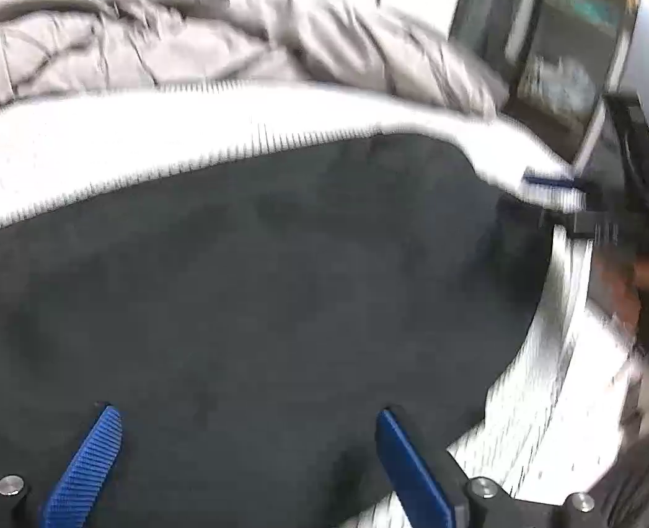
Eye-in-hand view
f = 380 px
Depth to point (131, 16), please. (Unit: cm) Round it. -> 53
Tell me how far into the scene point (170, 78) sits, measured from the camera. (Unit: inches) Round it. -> 21
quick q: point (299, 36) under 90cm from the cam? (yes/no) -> Yes
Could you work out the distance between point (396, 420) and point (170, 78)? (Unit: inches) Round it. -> 24
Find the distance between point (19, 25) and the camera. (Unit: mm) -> 424
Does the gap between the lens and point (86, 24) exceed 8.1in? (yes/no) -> Yes
